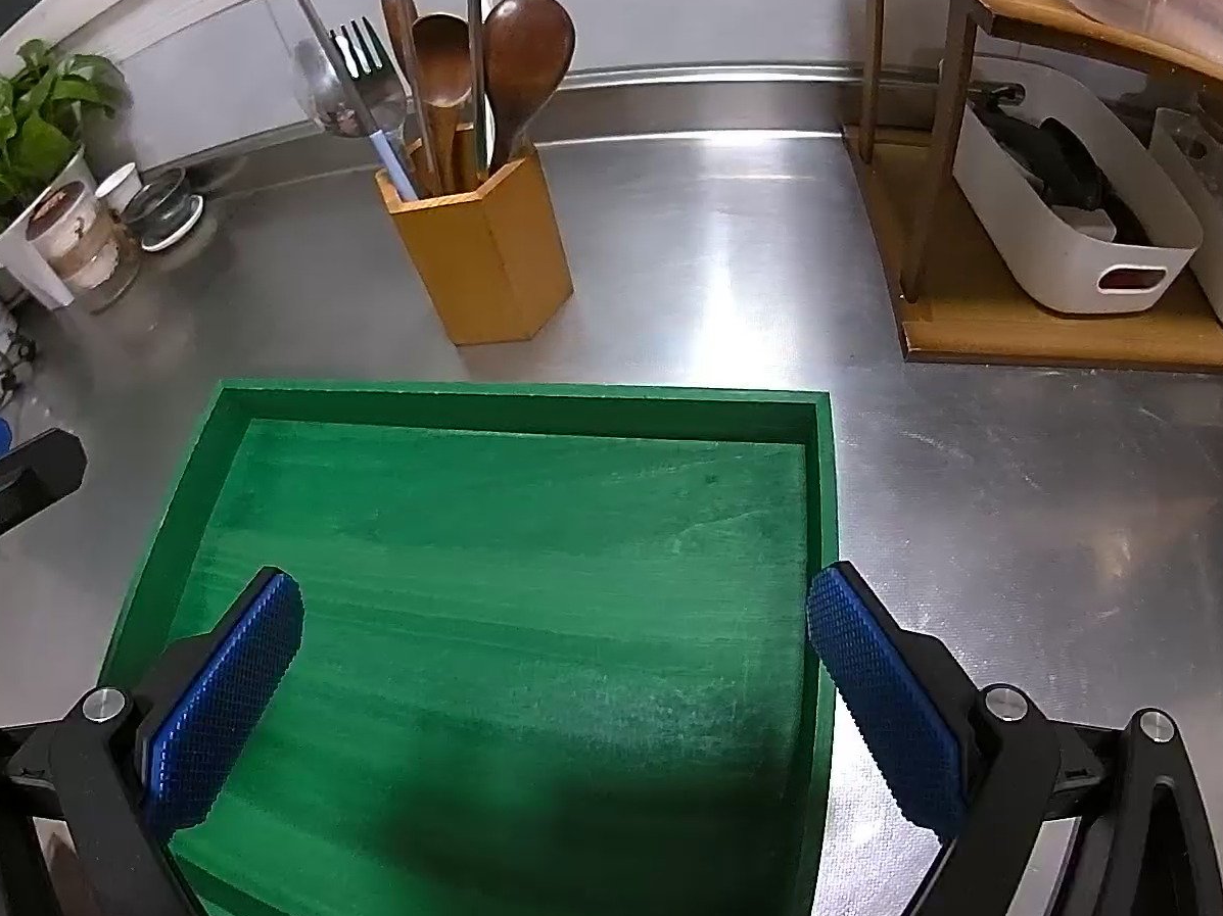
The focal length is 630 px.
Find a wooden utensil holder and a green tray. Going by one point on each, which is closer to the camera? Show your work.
Wooden utensil holder: pixel (486, 251), depth: about 30.5 cm
Green tray: pixel (526, 790), depth: about 20.9 cm
Compare the depths: 20.9 < 30.5
Closer to the camera: green tray
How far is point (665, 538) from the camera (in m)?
0.260
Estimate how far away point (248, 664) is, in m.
0.083
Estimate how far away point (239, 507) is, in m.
0.317
